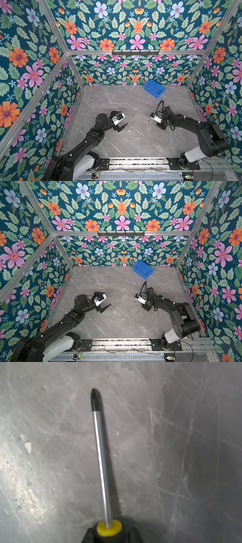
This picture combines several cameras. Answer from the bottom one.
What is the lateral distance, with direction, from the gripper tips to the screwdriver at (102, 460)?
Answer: Left: 2 mm.
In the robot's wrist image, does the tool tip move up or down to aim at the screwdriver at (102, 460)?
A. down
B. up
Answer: B
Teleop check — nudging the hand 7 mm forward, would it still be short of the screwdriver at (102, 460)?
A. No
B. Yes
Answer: B
